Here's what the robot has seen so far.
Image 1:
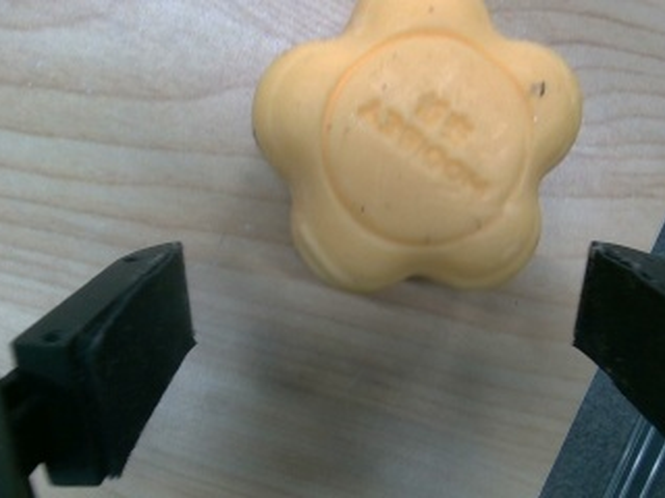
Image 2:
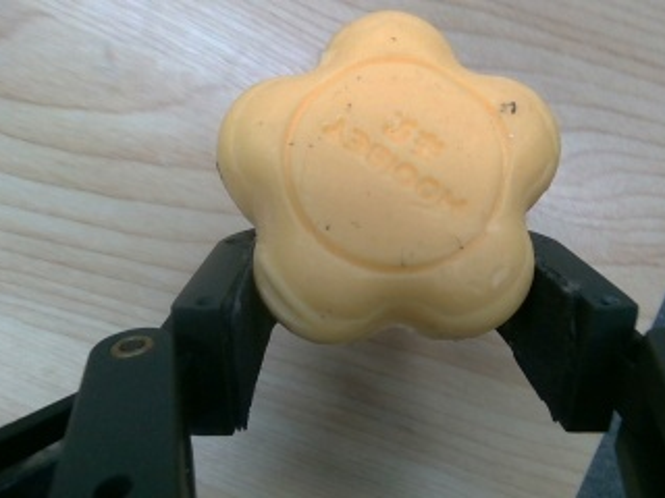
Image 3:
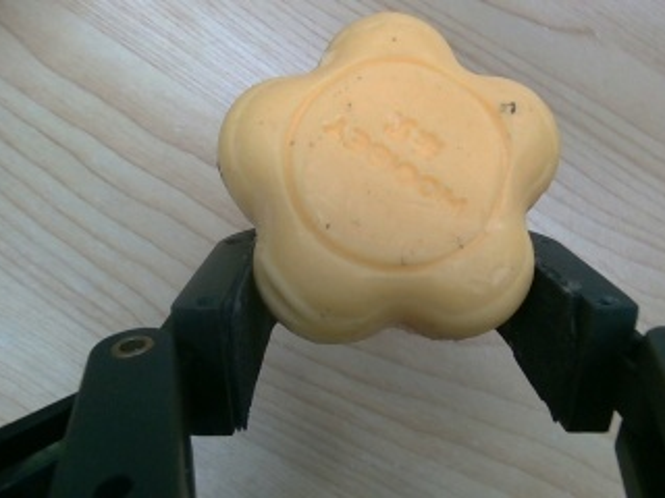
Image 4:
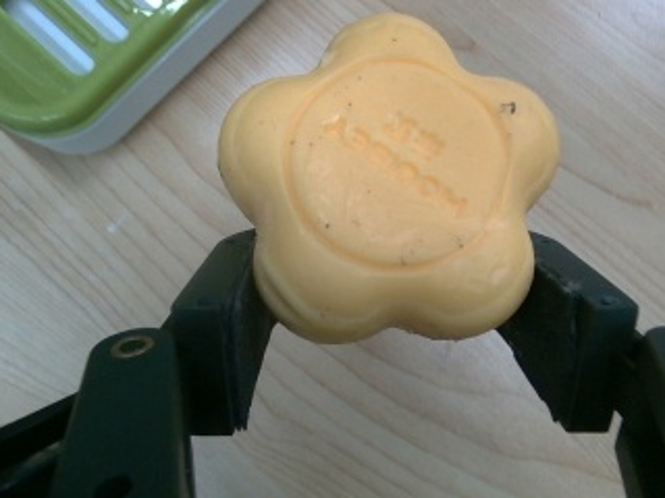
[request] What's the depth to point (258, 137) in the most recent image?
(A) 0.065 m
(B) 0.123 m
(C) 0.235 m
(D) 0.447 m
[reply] (A) 0.065 m
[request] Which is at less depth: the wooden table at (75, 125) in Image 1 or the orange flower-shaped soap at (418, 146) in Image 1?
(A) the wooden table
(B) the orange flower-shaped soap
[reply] (B) the orange flower-shaped soap
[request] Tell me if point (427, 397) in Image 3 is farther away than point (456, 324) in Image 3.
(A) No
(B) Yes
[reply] (B) Yes
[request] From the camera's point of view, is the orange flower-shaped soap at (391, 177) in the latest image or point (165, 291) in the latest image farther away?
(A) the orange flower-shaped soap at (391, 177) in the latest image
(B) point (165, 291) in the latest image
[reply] (B) point (165, 291) in the latest image
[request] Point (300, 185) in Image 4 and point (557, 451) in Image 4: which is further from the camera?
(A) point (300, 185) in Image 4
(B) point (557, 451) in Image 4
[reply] (B) point (557, 451) in Image 4
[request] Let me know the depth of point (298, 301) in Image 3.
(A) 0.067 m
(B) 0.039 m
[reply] (A) 0.067 m
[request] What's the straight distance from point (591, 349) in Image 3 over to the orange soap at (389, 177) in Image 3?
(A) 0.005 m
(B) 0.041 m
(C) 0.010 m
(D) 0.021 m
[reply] (B) 0.041 m
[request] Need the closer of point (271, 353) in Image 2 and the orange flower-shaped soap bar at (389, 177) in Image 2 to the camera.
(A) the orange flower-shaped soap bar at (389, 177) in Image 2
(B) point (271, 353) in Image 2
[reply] (A) the orange flower-shaped soap bar at (389, 177) in Image 2
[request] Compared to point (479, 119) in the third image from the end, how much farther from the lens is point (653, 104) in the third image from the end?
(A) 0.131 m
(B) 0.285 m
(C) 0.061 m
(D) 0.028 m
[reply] (C) 0.061 m
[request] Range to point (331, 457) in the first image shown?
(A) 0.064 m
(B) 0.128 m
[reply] (B) 0.128 m
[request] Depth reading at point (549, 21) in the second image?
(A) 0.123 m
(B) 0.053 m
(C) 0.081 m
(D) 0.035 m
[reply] (A) 0.123 m
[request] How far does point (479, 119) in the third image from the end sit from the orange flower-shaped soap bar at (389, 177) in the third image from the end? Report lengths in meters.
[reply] 0.015 m
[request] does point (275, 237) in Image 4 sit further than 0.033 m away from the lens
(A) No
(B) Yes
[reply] (B) Yes
